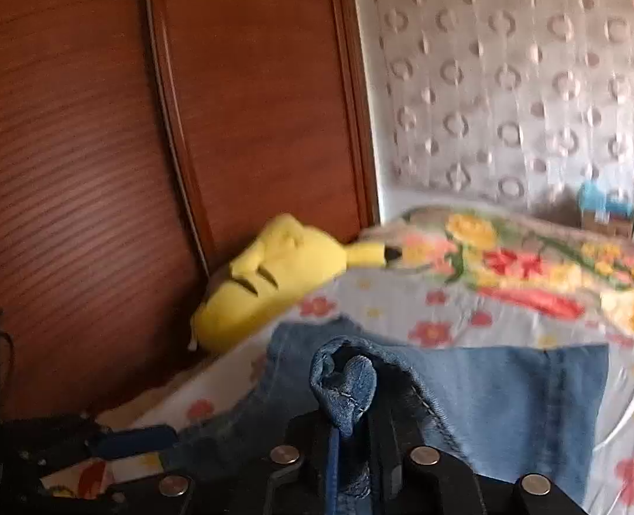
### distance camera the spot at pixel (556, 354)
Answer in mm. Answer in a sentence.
In this image, the depth of the spot at pixel (556, 354) is roughly 152 mm.

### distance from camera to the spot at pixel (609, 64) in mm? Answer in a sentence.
The spot at pixel (609, 64) is at a depth of 1152 mm.

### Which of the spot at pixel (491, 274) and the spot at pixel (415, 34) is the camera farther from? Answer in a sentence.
Of the two, the spot at pixel (491, 274) and the spot at pixel (415, 34), the farther is the spot at pixel (415, 34).

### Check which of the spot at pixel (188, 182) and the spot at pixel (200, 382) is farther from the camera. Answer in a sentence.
Between the spot at pixel (188, 182) and the spot at pixel (200, 382), the one lying at greater depth is the spot at pixel (188, 182).

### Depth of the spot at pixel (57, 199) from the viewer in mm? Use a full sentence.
The camera's distance to the spot at pixel (57, 199) comes out to 615 mm.

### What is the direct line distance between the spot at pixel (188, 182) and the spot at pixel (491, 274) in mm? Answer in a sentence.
The real-world distance between the spot at pixel (188, 182) and the spot at pixel (491, 274) is approximately 885 mm.

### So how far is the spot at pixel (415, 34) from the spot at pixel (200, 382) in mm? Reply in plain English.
Straight-line distance, the spot at pixel (415, 34) to the spot at pixel (200, 382): 2118 mm.

